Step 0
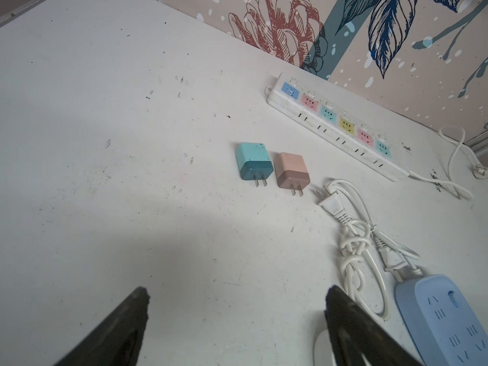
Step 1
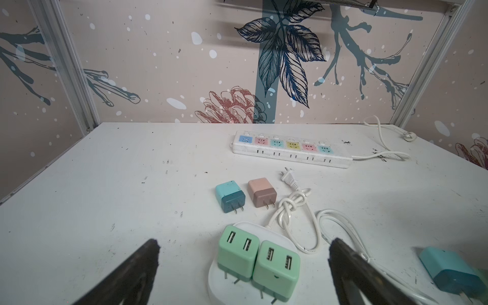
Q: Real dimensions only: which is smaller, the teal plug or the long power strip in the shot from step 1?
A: the teal plug
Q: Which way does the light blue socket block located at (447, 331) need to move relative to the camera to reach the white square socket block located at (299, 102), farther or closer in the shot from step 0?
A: farther
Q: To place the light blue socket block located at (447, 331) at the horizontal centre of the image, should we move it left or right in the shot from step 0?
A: left
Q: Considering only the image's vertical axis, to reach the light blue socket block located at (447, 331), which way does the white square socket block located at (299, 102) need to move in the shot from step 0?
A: down
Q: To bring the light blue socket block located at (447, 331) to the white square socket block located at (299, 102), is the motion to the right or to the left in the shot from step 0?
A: left
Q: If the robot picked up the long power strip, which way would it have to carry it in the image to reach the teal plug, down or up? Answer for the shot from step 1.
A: down
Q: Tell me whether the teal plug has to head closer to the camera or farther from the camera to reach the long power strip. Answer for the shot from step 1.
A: farther
